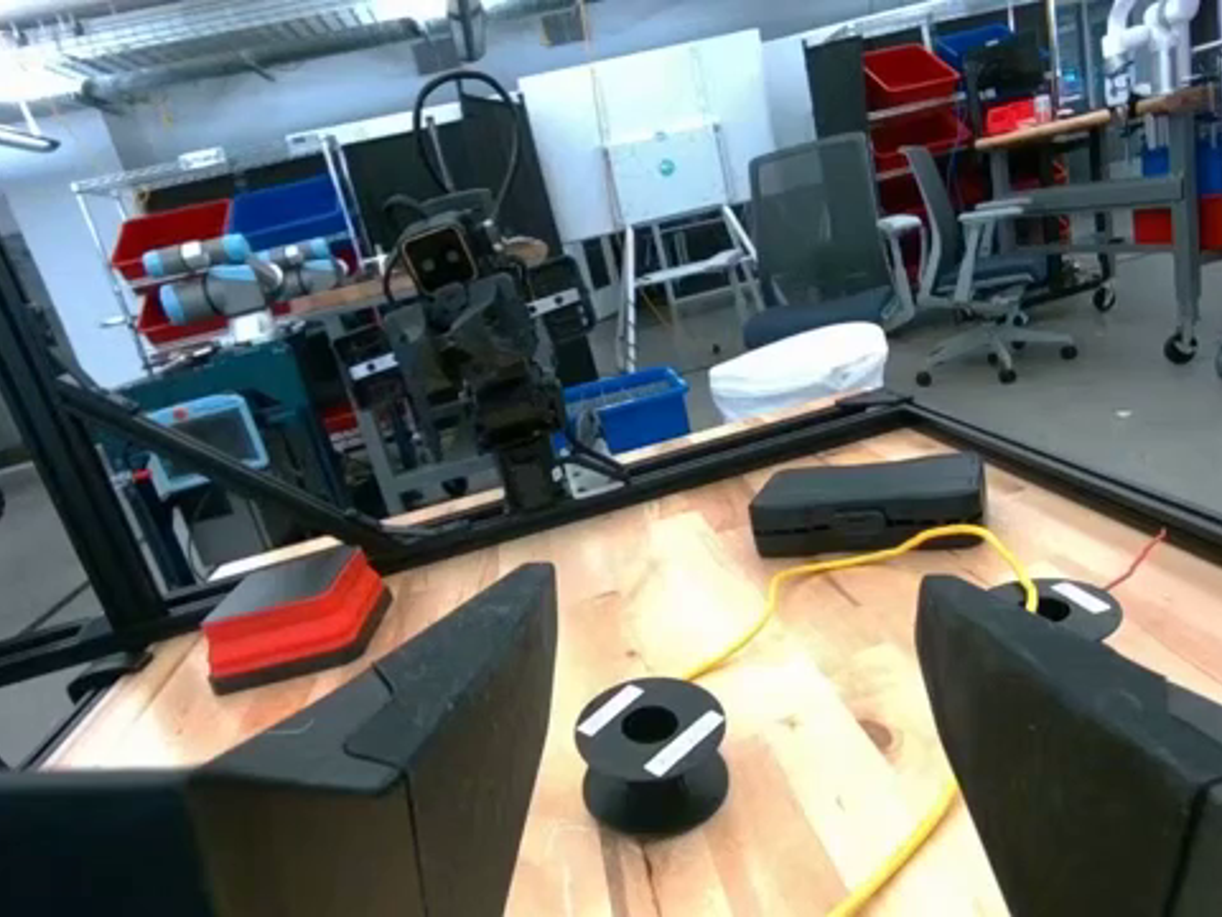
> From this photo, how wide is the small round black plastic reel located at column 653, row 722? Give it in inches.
roughly 2.3 in
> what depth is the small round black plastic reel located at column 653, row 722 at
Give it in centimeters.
roughly 37.9 cm
